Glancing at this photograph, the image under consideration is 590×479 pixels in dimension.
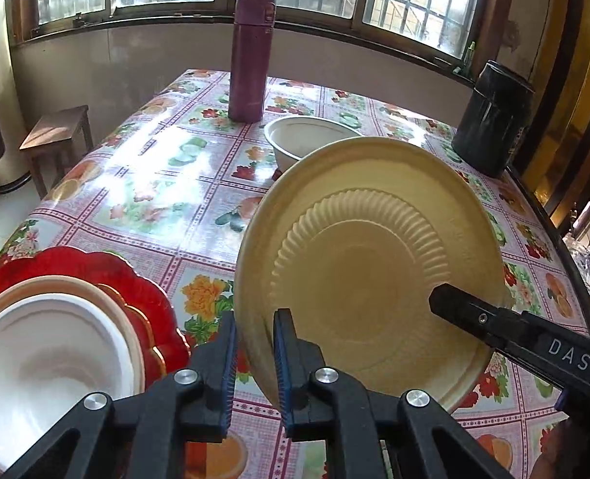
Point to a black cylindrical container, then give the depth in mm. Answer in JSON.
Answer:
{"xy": [492, 121], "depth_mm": 504}

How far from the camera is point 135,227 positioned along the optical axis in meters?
0.274

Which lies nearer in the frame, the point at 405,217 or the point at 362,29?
the point at 405,217

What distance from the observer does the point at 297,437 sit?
2.58 inches

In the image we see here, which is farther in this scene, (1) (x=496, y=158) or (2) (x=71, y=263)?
(1) (x=496, y=158)

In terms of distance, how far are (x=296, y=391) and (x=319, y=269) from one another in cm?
8.8

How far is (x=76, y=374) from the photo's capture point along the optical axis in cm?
13.9

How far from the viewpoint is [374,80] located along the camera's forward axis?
1199 mm

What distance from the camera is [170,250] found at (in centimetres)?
26.5

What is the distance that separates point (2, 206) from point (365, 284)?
196.3 cm

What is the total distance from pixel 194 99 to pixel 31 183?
1588mm

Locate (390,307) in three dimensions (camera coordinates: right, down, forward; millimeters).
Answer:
(55, 38, 163)

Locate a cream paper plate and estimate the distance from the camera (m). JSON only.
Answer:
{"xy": [371, 257], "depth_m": 0.166}

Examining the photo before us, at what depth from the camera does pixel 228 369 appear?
0.269 ft

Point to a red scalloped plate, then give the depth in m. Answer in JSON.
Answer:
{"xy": [133, 276], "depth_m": 0.186}

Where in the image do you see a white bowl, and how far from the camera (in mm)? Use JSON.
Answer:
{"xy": [303, 136], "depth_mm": 414}

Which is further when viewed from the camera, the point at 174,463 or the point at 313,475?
the point at 313,475

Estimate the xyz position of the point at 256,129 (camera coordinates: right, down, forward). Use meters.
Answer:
(-0.060, -0.181, 0.468)

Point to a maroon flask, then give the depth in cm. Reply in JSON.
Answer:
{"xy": [251, 58], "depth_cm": 40.7}

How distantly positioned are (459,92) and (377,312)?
148.7cm

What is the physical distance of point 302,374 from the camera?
0.264ft

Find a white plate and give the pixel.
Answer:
[45, 359]

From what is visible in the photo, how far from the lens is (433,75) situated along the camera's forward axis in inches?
45.09
